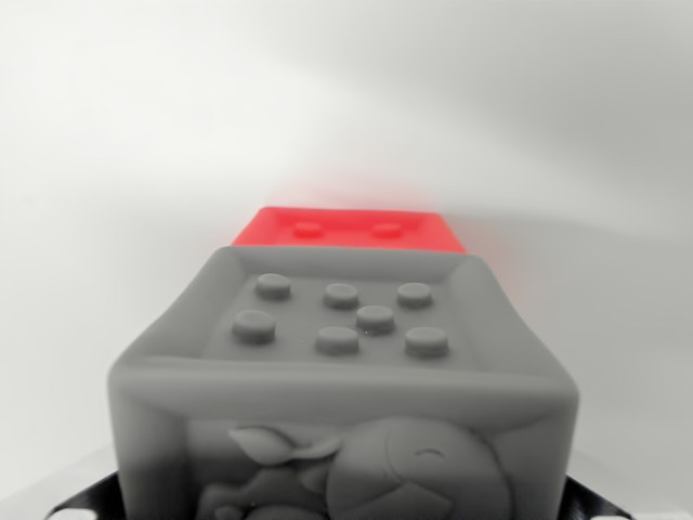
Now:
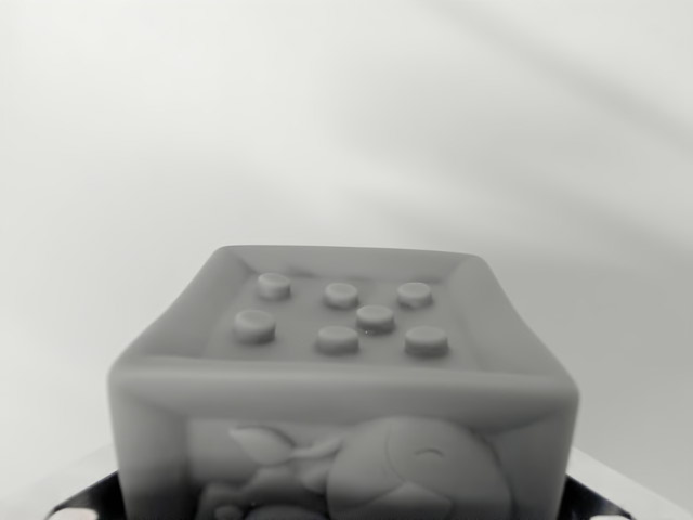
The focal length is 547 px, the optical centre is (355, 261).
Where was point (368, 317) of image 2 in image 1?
moved
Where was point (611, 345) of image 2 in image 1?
out of view
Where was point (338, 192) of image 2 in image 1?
out of view
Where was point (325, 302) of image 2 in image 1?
moved
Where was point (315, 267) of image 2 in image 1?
moved
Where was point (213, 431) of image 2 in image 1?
moved
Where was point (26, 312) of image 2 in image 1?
out of view
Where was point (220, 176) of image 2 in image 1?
out of view
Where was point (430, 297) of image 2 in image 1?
moved
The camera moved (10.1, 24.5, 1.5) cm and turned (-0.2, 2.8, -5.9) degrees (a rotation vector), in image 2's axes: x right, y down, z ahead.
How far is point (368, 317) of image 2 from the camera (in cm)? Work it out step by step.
Match in image 1: it moved, so can't triangulate
Depth by eye ~ 8.3 cm
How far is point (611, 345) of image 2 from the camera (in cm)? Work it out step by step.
Match in image 1: out of view, so can't triangulate
Depth by eye ~ 23.6 cm
